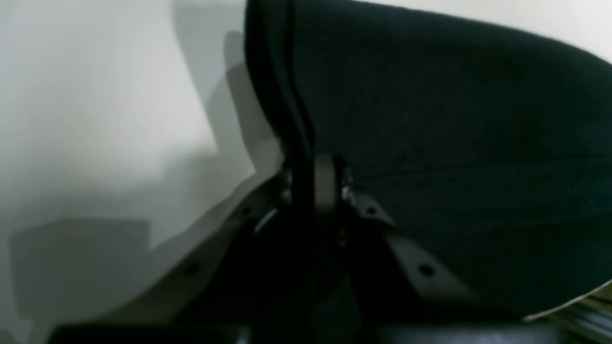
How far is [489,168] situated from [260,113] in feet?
0.442

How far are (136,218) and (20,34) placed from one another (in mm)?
75

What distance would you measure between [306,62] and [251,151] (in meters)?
0.045

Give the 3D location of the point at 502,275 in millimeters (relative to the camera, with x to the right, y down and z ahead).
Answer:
(117, 62, 158)

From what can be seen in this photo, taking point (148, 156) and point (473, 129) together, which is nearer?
point (148, 156)

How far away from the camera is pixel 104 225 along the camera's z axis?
0.101m

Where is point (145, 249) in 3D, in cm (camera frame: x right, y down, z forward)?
(-6.8, 3.1, 10.5)

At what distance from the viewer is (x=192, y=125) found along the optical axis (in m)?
0.105

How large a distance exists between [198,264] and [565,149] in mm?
219

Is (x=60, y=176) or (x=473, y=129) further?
(x=473, y=129)

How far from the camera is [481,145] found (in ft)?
0.487

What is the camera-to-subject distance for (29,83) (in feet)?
0.295

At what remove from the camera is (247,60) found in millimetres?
109

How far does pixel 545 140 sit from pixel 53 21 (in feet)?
0.816

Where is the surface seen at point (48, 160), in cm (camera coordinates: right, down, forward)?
(-9.6, -0.5, 9.4)

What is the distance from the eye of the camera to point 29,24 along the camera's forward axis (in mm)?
88

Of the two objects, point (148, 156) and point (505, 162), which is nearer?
point (148, 156)

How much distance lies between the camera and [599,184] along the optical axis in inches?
6.70

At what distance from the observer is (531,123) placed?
0.507ft

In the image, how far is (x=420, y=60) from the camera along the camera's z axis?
128 mm

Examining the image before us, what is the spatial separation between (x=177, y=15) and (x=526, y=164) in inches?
7.95
